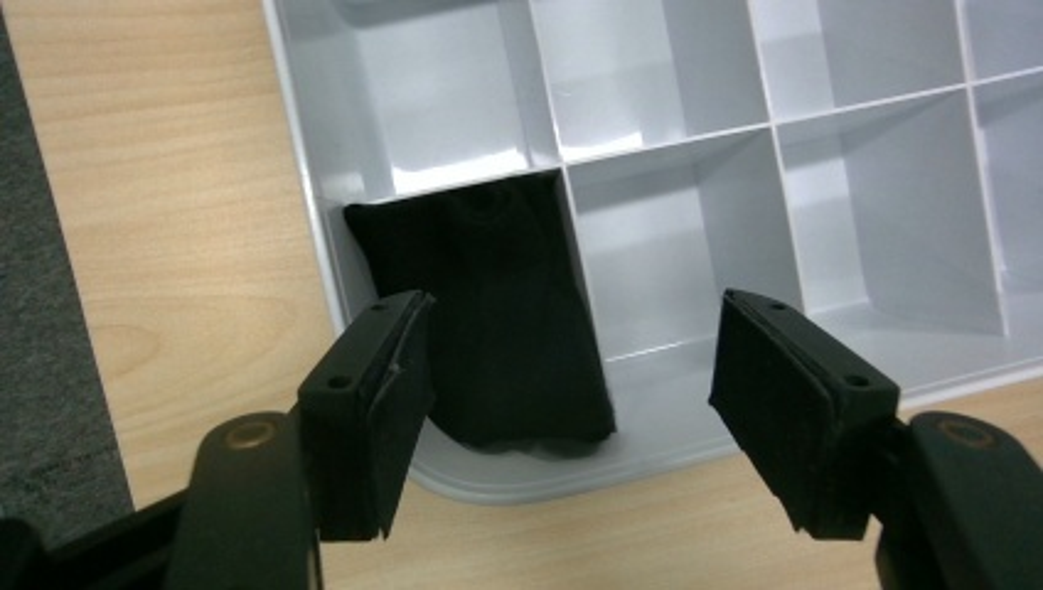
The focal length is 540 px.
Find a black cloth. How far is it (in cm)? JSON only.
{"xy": [466, 244], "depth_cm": 13.7}
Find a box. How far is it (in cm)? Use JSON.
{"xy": [712, 141], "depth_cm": 15.5}
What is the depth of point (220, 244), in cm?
18.9
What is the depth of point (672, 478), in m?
0.21
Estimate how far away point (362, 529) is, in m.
0.07
